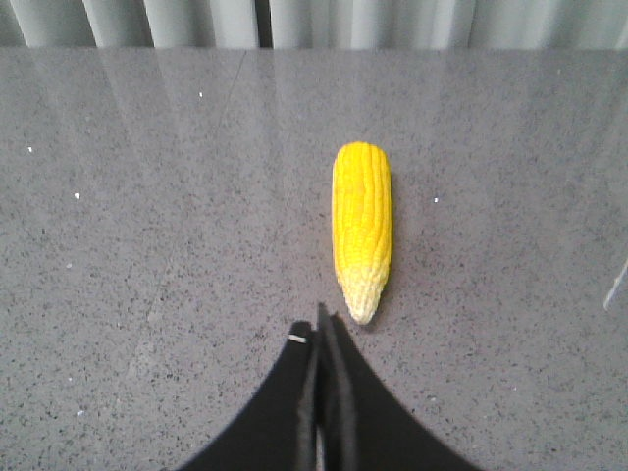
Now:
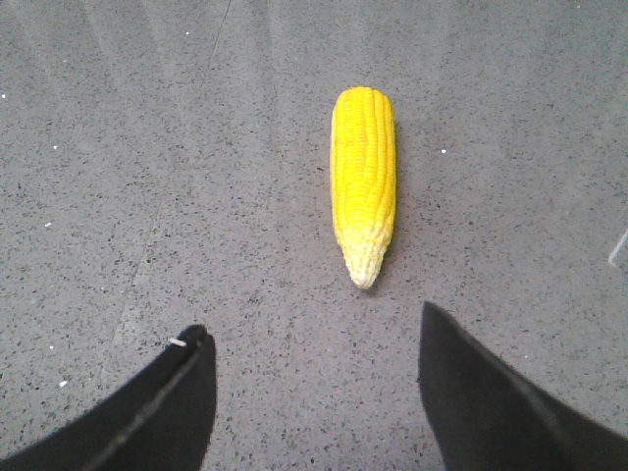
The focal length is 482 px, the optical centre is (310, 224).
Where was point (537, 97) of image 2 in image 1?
[521, 152]
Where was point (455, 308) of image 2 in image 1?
[448, 343]
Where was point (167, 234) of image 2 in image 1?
[179, 274]
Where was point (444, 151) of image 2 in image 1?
[436, 200]
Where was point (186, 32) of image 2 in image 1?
[200, 93]
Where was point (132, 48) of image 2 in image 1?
[150, 107]
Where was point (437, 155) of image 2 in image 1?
[430, 203]
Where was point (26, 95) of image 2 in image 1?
[51, 148]
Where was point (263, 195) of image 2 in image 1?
[269, 239]
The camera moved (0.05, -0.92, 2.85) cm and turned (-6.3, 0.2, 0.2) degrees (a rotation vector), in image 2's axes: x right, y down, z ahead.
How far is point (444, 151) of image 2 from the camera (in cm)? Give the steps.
Same point in image 1: (436, 200)
Lens distortion: small
With the camera's turn undone = (436, 200) rotated by (6.3, -0.2, -0.2) degrees = (435, 146)
Shift in x = 435 - 444 = -9 px, too small to triangulate
Depth: about 41.0 cm
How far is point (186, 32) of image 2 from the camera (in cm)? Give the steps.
Same point in image 1: (200, 93)
Lens distortion: small
With the camera's turn undone = (200, 93) rotated by (6.3, -0.2, -0.2) degrees = (194, 34)
Shift in x = 194 - 186 = 8 px, too small to triangulate
Depth: about 54.9 cm
